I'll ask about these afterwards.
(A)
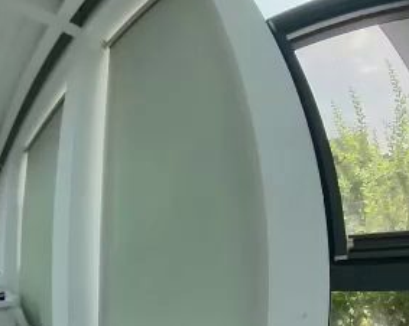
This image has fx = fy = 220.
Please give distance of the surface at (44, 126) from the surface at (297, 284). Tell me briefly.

~87.1 inches

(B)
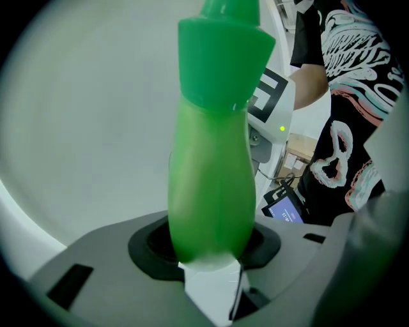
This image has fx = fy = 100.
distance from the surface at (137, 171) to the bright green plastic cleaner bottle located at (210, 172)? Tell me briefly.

That's roughly 9.4 inches.

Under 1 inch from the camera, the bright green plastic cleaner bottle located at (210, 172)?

No.

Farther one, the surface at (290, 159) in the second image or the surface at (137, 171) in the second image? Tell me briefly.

Farther: the surface at (290, 159) in the second image

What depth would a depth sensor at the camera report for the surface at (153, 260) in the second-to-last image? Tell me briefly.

Somewhere near 27.0 inches.

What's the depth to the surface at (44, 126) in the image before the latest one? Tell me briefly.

I'd estimate 68.6 inches.

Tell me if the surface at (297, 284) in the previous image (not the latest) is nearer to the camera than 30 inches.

Yes.

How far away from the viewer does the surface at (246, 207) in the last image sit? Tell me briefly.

It's 2.2 inches away.

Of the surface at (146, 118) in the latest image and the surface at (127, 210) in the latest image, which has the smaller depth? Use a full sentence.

Pretty sure it's the surface at (146, 118) in the latest image.

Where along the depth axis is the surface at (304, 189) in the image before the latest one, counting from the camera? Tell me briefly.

Estimated at 14.9 inches.

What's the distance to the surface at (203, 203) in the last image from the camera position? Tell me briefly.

I'd say 2.1 inches.

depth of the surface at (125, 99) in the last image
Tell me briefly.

5.6 inches from the camera.

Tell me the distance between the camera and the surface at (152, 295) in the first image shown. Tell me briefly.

It's 25.3 inches away.

